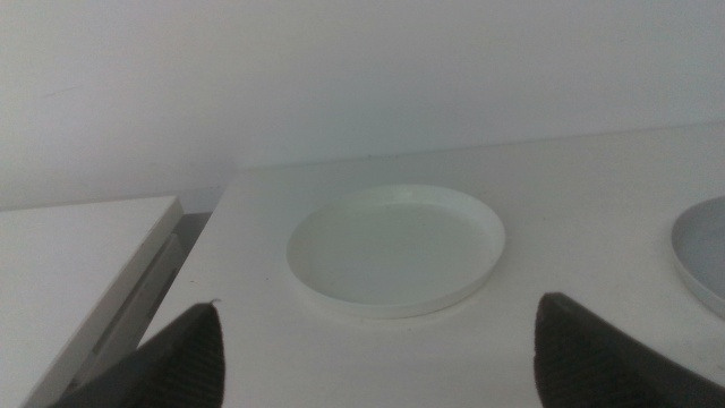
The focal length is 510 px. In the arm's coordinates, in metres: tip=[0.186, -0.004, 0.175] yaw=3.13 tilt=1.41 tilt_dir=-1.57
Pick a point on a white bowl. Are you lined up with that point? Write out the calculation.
White bowl: pixel (397, 249)
Spot straight below the gripper: below the image
Offset right in the image: about 0.013 m
Offset up in the image: about 0.279 m
Image right, in the arm's axes = (cos(yaw), sin(yaw)) = (cos(3.13), sin(3.13)) = (-1.000, 0.012)
Image up, in the arm's axes = (-sin(yaw), cos(yaw)) = (-0.012, -1.000)
Move = offset right * image right + offset up * image up = 0.013 * (-1.000, 0.012) + 0.279 * (-0.012, -1.000) = (-0.016, -0.279) m
New position = tip + move = (0.186, -0.004) + (-0.016, -0.279) = (0.170, -0.283) m
Distance to move = sqrt((-0.016)^2 + (-0.279)^2) = 0.279 m
Lined up (within 0.02 m)? 0.279 >= 0.02, so no
